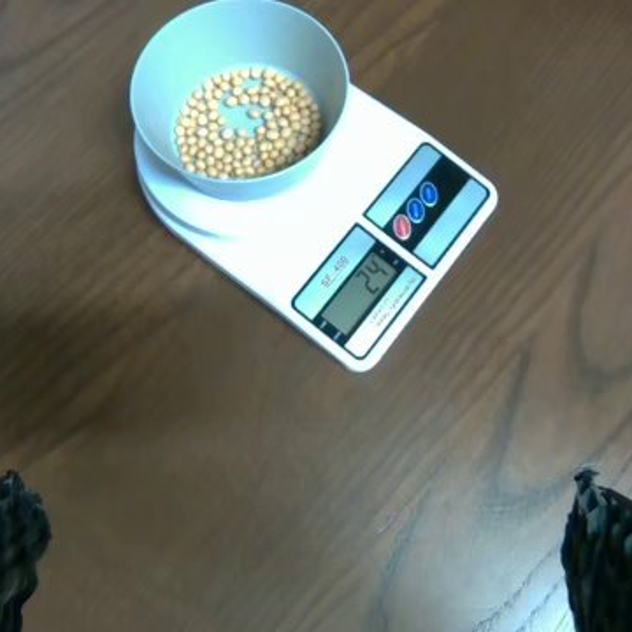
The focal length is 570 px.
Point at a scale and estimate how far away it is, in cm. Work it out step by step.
Position in the image: (341, 248)
Edge pixels: (233, 280), (372, 98)
Size in the image = √((372 − 233)² + (280 − 98)²) = 229 px
Actual size ≈ 15.2 cm
Depth = focal length × actual size / size in the image = 570 × 15.2 / 229 = 37.8 cm
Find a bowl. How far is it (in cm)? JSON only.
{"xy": [236, 34], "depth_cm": 34.0}
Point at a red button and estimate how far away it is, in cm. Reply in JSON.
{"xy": [402, 227], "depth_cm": 35.4}
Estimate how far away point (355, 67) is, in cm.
40.8
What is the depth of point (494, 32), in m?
0.415
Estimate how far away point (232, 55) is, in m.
0.352
